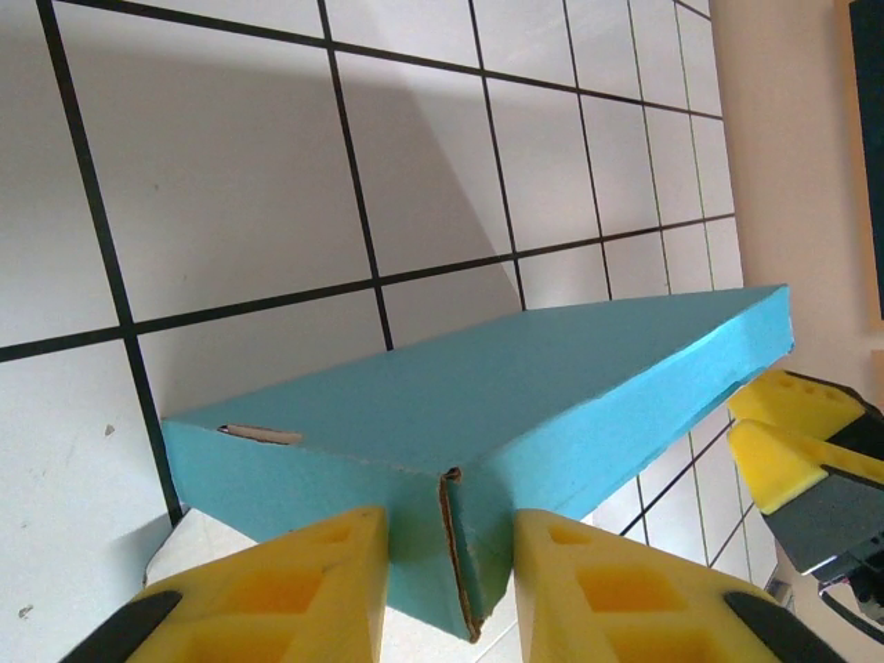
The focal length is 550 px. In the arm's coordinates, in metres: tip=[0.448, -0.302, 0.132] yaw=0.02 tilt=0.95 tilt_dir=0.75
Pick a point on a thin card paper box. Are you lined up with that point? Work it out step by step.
Thin card paper box: pixel (532, 408)
Spot straight below the gripper: (447, 533)
Offset right in the picture ≈ 0.026 m
Offset up in the picture ≈ 0.020 m
Picture right, in the arm's axes = (cos(yaw), sin(yaw)) = (cos(0.02), sin(0.02)) = (1.000, 0.020)
Picture up, in the arm's axes = (-sin(yaw), cos(yaw)) = (-0.020, 1.000)
Move = offset right · picture right + offset up · picture up = 0.026 · (1.000, 0.020) + 0.020 · (-0.020, 1.000) = (0.026, 0.021) m
Target = tip + move = (0.448, -0.302) + (0.026, 0.021) = (0.474, -0.281) m
Length of the move = √(0.026² + 0.021²) = 0.033 m
Lined up (within 0.02 m)? 0.033 ≥ 0.02, so no
